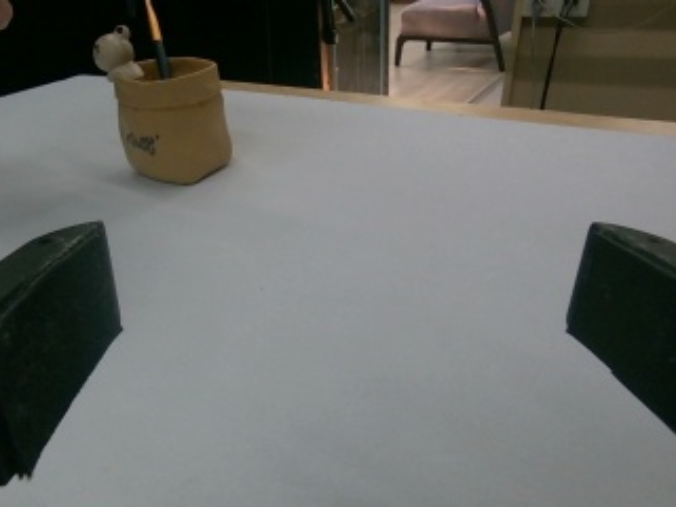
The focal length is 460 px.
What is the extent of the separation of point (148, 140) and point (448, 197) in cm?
21.2

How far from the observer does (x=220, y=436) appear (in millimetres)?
163

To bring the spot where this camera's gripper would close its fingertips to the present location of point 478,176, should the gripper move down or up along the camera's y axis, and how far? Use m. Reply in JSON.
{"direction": "up", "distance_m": 0.060}

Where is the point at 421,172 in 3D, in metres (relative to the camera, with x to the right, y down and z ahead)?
(0.060, -0.059, 0.336)

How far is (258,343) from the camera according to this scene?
7.90 inches

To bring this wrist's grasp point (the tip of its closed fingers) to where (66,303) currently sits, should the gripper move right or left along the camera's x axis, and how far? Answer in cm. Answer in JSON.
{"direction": "left", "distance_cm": 4.8}

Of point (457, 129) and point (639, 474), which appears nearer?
point (639, 474)

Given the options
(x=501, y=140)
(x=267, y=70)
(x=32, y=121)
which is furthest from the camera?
(x=267, y=70)

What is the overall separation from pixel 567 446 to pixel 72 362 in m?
0.150

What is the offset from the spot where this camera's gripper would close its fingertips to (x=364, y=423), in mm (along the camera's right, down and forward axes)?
(6, 55, 52)

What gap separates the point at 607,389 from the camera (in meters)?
0.171

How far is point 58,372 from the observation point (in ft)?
0.230

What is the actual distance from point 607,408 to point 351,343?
0.315 feet

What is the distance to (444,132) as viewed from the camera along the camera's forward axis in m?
0.400

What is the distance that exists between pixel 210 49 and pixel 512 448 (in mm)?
1458

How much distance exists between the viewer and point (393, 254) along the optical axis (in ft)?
0.823

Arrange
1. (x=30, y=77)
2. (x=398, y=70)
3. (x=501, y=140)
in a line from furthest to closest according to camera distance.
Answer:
(x=398, y=70) → (x=30, y=77) → (x=501, y=140)

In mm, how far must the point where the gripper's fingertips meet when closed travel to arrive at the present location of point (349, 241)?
152

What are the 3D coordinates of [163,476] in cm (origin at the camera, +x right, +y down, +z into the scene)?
(-5.9, 7.5, 15.1)

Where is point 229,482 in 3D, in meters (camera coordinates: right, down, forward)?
(-0.036, 0.075, 0.149)

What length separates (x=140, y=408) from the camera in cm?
17.5

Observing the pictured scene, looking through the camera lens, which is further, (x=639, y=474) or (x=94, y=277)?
(x=639, y=474)

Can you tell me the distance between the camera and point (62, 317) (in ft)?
0.235

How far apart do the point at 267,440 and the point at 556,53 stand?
1546 millimetres

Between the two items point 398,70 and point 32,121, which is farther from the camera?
point 398,70

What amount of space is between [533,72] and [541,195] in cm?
134.6

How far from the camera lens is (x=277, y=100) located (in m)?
0.503
